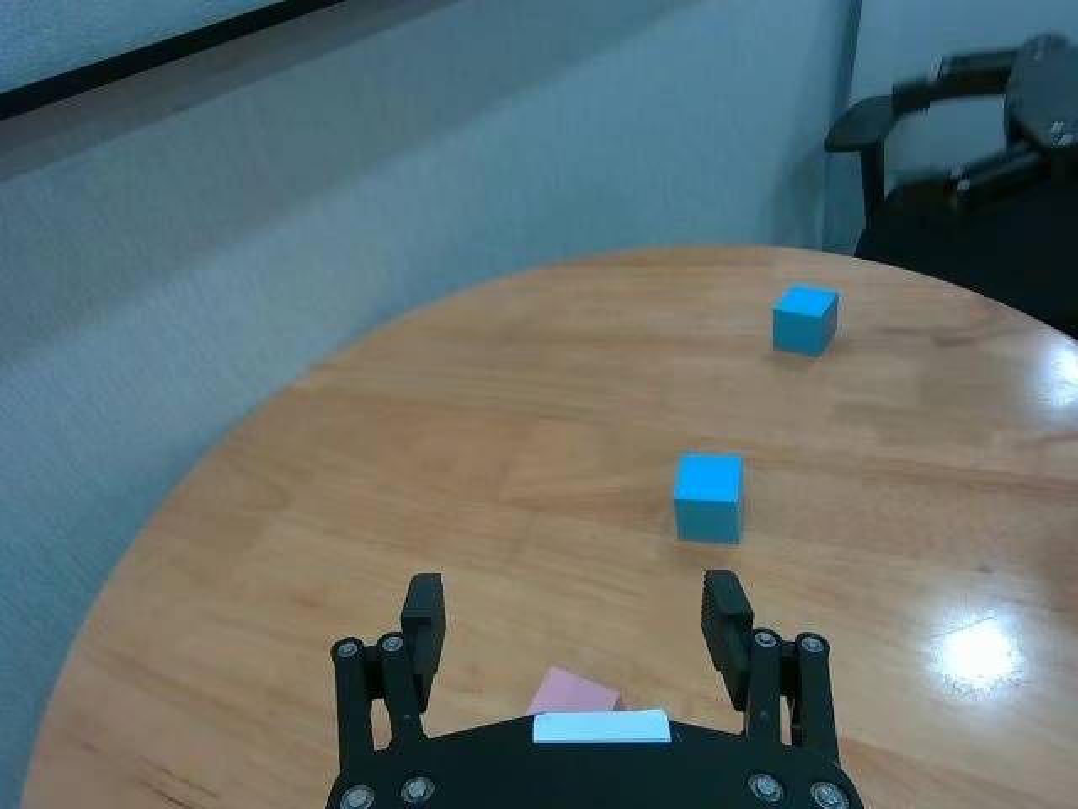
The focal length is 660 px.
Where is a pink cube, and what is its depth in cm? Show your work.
Pixel: (573, 690)
Endpoints: (537, 691), (611, 687)
Span in pixels = √((611 - 537)² + (691 - 687)²) = 74 px
Actual span ≈ 2.8 cm
Distance = focal length · actual span / span in pixels = 660 · 2.8 / 74 = 25.0 cm
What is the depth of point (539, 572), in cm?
33.5
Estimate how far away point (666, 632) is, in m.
0.292
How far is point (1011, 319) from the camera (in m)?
0.398
